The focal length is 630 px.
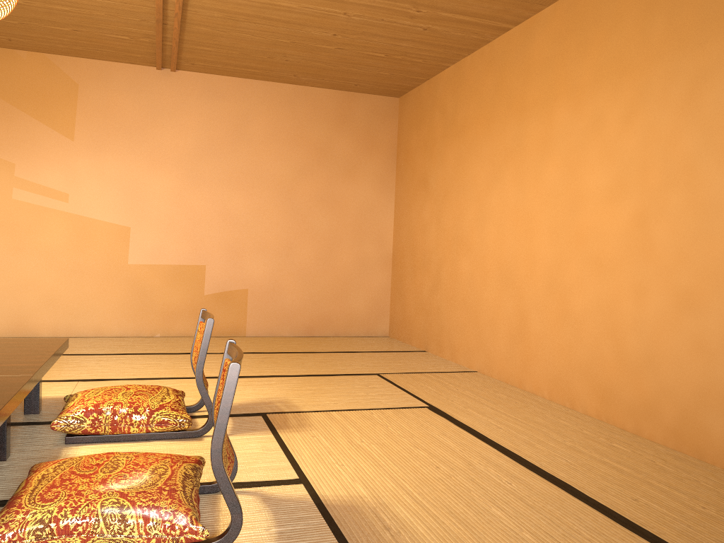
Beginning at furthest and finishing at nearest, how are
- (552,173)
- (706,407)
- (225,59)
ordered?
(225,59), (552,173), (706,407)

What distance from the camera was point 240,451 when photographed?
8.78ft

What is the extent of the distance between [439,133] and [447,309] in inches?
61.6

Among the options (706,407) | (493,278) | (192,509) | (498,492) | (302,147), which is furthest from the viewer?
(302,147)

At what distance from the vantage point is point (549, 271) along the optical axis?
12.9 feet

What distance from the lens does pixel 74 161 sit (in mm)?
5612

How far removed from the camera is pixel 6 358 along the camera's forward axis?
265 cm

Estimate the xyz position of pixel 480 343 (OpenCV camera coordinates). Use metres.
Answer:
(0.90, 0.45, 4.77)

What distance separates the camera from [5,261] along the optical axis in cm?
549

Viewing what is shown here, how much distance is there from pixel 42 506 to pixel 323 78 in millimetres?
4972

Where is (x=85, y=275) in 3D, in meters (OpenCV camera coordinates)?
(-2.52, -0.08, 5.70)

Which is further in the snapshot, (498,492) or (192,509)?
(498,492)

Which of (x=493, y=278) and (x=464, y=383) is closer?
(x=464, y=383)

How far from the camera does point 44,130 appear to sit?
18.1ft

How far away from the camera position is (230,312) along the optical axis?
6118 millimetres

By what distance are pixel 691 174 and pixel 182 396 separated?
266cm

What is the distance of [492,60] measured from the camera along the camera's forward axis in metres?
4.70

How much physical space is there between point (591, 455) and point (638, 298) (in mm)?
887

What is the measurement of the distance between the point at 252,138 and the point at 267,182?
45 cm

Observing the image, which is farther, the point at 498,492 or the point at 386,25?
the point at 386,25

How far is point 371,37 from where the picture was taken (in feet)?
15.5

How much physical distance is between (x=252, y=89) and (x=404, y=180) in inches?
68.2

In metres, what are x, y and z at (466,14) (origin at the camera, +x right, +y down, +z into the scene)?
(0.70, -1.81, 4.22)
